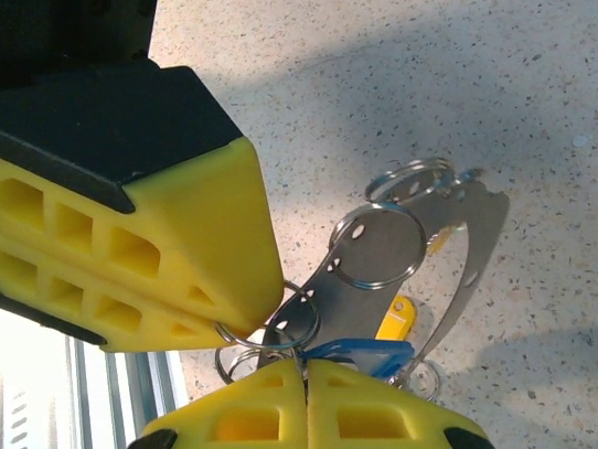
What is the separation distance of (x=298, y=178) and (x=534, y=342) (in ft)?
0.579

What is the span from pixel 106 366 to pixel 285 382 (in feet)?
0.949

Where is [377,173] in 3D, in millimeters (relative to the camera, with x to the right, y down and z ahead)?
(51, -33, 281)

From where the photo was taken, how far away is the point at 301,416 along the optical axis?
2.64 inches

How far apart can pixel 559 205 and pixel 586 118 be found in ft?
0.179

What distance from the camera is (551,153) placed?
23.8 centimetres

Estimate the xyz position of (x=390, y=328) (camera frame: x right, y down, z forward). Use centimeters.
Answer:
(4.8, 5.5, 22.9)

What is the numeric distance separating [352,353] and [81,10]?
10.4 cm

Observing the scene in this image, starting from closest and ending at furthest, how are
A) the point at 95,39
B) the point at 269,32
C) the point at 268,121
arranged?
the point at 95,39 → the point at 268,121 → the point at 269,32

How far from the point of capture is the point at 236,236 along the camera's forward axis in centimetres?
8.7

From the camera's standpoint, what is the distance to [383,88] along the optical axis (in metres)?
0.303

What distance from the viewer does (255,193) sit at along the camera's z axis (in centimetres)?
9.1

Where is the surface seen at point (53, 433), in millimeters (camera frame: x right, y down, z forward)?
(-182, 154, 319)

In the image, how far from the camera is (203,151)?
0.280ft

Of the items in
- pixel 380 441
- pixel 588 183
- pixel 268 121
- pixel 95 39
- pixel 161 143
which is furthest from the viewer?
pixel 268 121

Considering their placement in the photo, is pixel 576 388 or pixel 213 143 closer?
pixel 213 143

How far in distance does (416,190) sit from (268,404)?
0.063 metres

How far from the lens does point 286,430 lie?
0.064 metres

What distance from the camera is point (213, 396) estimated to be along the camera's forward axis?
0.243ft

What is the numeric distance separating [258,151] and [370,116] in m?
0.089

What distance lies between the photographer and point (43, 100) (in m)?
0.079

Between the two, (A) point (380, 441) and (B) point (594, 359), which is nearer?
(A) point (380, 441)

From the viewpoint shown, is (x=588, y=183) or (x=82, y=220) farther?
(x=588, y=183)
